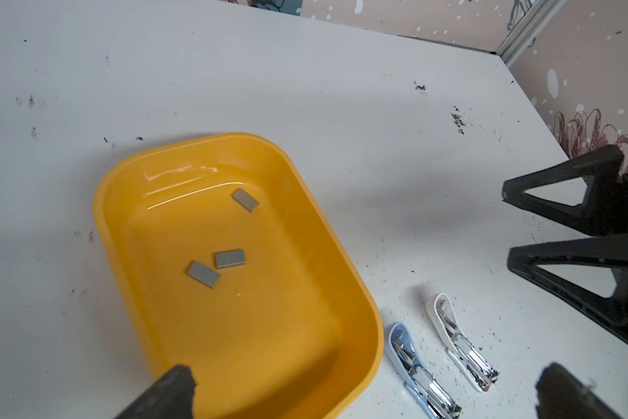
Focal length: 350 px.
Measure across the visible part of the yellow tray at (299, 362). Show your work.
True span ≈ 17.2 cm
Opposite edges: (140, 341), (345, 252)
Span in pixels = √((345 - 140)² + (341 - 252)²) = 223 px
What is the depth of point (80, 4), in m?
0.426
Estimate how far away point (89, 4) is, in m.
0.431
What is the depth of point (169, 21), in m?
0.475
